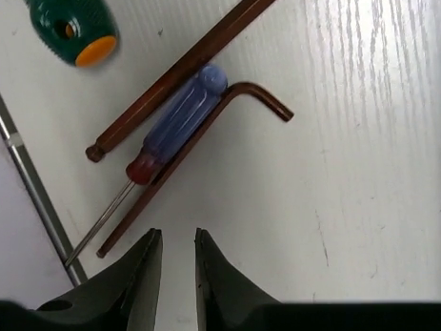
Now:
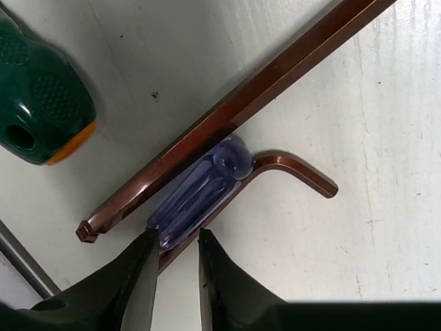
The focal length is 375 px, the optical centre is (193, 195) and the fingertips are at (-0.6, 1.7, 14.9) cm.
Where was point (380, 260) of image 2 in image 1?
[334, 194]
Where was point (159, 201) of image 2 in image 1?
[155, 119]
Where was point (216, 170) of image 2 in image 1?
[199, 83]
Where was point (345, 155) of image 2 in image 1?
[299, 88]
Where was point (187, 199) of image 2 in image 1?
[176, 116]
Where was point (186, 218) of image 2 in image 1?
[175, 134]
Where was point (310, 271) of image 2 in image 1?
[276, 202]
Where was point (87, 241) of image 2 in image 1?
[93, 160]
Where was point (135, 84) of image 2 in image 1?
[147, 24]
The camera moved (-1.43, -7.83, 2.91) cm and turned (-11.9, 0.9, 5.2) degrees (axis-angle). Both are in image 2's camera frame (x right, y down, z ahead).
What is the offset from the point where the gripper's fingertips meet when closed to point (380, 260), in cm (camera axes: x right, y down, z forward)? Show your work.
Same point in image 1: (334, 194)
Lens distortion: small
With the camera's turn undone = (334, 194) rotated by (11.9, -0.9, -5.2) degrees = (327, 102)
Disparity in y = 102 - 260 = -158 px
Pixels from centre = 102 - 195 = -93 px
Depth = (focal length * move down - pixels from centre * move ahead) / disparity = (375 * (-7.83) - (-93) * 2.91) / (-158) = (-2936.25 - (-270.63)) / (-158) = -2665.62 / (-158) = 16.9 cm
Right of the camera = (x - centre x) * depth / focal length = (380 - 193) * 16.9 / 375 = 8.4 cm
Down from the camera = (y - centre y) * depth / focal length = (260 - 195) * 16.9 / 375 = 2.9 cm
Offset = (right, down, depth) - fingertips = (8.4, 2.9, 16.9) - (-0.6, 1.7, 14.9) = (9.0, 1.2, 2.0) cm
Between the fingers? no
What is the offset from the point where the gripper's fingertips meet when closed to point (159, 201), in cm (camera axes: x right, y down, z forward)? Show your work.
Same point in image 1: (155, 119)
Lens distortion: small
With the camera's turn undone = (155, 119) rotated by (11.9, -0.9, -5.2) degrees = (135, 37)
Disparity in y = 37 - 201 = -164 px
Pixels from centre = 37 - 195 = -158 px
Depth = (focal length * move down - pixels from centre * move ahead) / disparity = (375 * (-7.83) - (-158) * 2.91) / (-164) = (-2936.25 - (-459.78)) / (-164) = -2476.47 / (-164) = 15.1 cm
Right of the camera = (x - centre x) * depth / focal length = (159 - 193) * 15.1 / 375 = -1.4 cm
Down from the camera = (y - centre y) * depth / focal length = (201 - 195) * 15.1 / 375 = 0.2 cm
Offset = (right, down, depth) - fingertips = (-1.4, 0.2, 15.1) - (-0.6, 1.7, 14.9) = (-0.8, -1.5, 0.2) cm
Between the fingers? maybe
